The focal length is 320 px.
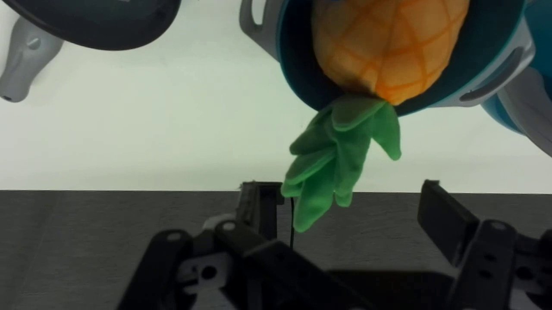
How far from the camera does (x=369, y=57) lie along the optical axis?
149 mm

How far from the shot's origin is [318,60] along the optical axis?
179 millimetres

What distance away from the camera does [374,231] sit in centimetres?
84.6

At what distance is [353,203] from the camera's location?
2.904ft

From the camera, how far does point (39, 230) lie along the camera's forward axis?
2.880ft

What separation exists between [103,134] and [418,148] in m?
0.329

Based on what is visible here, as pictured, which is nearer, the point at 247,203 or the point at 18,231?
the point at 247,203

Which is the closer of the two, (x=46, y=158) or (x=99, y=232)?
(x=46, y=158)

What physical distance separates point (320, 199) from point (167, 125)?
7.82 inches

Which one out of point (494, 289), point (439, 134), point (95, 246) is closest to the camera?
point (494, 289)

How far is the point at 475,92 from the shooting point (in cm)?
17.8

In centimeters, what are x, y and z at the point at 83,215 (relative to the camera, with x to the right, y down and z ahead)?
(-55.1, 16.7, 89.6)

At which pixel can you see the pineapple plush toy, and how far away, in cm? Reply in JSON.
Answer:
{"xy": [379, 64], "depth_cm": 14.9}

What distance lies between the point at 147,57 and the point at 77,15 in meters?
0.063

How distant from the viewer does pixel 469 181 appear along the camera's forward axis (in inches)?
15.78

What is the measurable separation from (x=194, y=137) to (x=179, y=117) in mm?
29

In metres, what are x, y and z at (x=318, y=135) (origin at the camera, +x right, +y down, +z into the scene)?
(0.021, -0.011, 0.168)

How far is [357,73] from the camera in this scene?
0.523ft
